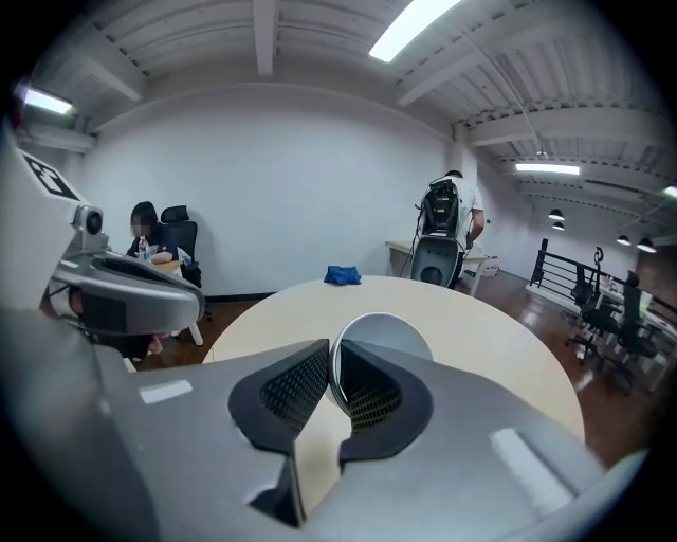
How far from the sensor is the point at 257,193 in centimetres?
148.8

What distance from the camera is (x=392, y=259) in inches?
86.16

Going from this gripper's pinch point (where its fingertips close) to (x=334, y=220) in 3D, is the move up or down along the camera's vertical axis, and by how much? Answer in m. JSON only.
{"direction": "up", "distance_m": 0.578}

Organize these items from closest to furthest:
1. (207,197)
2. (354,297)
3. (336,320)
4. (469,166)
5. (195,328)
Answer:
(336,320), (354,297), (195,328), (207,197), (469,166)

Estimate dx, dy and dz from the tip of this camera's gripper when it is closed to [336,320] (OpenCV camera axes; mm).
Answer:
(1, 110, 353)

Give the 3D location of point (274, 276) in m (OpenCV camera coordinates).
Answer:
(-0.766, 0.134, 1.809)

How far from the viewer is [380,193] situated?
6.163 ft

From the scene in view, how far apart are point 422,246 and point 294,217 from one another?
1.312 metres

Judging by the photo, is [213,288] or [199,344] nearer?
[199,344]

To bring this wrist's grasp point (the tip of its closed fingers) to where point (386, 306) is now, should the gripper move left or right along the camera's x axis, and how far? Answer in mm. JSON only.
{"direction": "right", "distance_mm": 177}

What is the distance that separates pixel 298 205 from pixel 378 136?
1333 millimetres

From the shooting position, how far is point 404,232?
215.6 cm

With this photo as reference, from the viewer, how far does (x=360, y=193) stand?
180.8 cm

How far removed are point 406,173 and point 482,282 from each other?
2.806 meters

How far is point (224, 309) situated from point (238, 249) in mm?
713

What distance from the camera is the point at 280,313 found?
18.63 inches

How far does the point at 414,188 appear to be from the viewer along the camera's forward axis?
1997mm

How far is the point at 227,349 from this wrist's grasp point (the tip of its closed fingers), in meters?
0.357

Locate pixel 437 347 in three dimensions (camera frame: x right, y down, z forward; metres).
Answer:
(0.253, 0.212, 0.346)

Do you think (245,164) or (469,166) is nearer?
(245,164)

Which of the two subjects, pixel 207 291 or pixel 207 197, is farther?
pixel 207 291

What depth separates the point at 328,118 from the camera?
1.415 meters

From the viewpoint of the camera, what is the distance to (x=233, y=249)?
5.169ft

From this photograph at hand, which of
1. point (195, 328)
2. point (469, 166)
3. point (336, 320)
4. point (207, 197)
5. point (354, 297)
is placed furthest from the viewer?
point (469, 166)

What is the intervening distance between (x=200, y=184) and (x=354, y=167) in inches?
68.14

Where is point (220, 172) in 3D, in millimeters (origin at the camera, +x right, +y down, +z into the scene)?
(-1236, -976, 1293)

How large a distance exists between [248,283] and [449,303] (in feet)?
6.304
